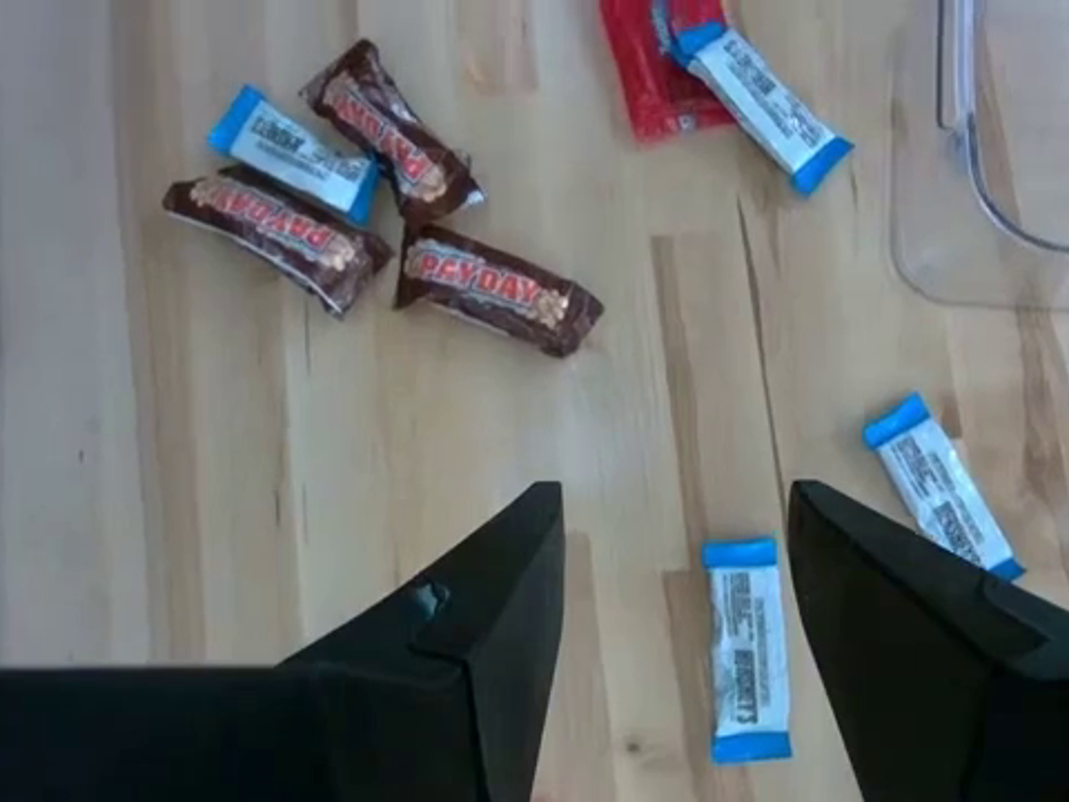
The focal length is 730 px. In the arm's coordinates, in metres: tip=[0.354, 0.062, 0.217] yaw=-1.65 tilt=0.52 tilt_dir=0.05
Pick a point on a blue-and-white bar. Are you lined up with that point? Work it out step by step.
Blue-and-white bar: at (747, 647)
Where the gripper would land: (688, 516)
Offset right in the picture ≈ 0.023 m
Offset up in the picture ≈ -0.055 m
Picture right, in the arm's axes = (cos(yaw), sin(yaw)) = (cos(-1.65), sin(-1.65)) = (-0.079, -0.997)
Picture up, in the arm's axes = (-sin(yaw), cos(yaw)) = (0.997, -0.079)
Move = offset right × picture right + offset up × picture up = 0.023 × (-0.079, -0.997) + (-0.055) × (0.997, -0.079) = (-0.057, -0.019) m
New position = tip + move = (0.354, 0.062) + (-0.057, -0.019) = (0.297, 0.043) m
Distance to move = √((-0.057)² + (-0.019)²) = 0.060 m
Lined up (within 0.02 m)? 0.060 ≥ 0.02, so no
